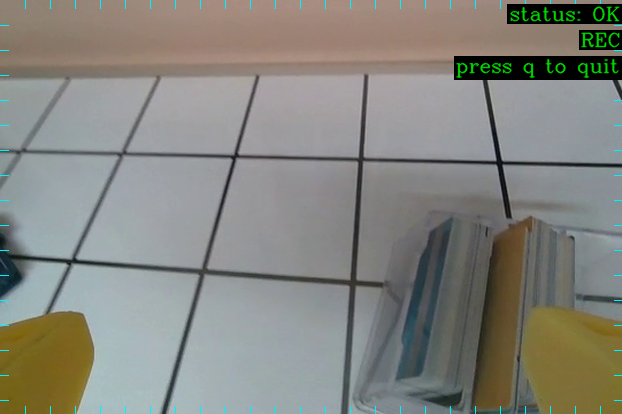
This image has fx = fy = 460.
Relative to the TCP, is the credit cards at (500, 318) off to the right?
Yes
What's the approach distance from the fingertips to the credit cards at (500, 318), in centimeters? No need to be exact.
8
